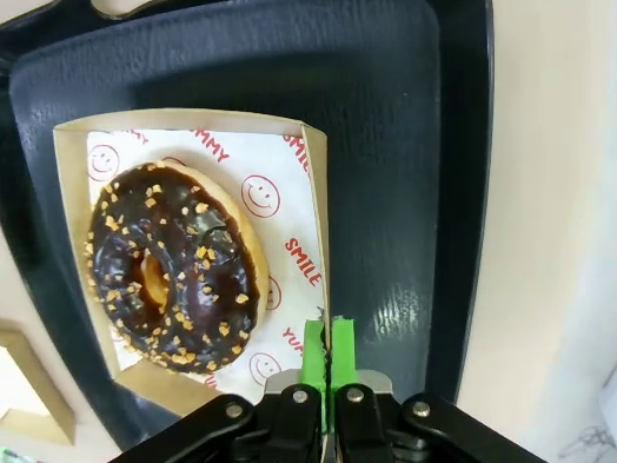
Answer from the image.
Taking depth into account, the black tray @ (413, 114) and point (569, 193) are 10.5 centimeters apart.
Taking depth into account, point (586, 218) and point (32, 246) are 35.3 centimeters apart.
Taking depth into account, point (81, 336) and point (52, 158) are 14.0 centimeters apart.
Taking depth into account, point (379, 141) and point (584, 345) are 160.9 centimeters apart.
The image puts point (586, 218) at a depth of 21.8 centimeters.
